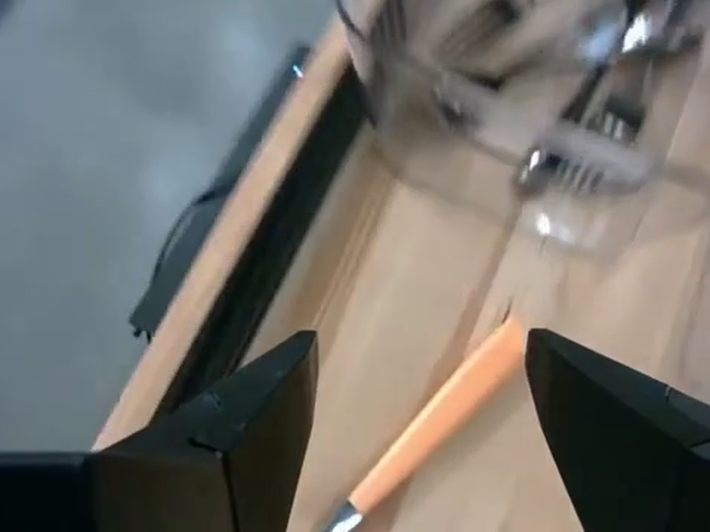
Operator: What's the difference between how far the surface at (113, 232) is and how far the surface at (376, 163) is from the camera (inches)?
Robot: Roughly 38.9 inches.
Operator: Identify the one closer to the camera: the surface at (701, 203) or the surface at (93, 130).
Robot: The surface at (701, 203).
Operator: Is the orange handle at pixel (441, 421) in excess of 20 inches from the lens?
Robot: No.
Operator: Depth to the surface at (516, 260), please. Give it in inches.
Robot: Roughly 9.4 inches.
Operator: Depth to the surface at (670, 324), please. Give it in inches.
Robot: Roughly 8.9 inches.
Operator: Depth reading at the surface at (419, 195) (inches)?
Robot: Roughly 9.9 inches.
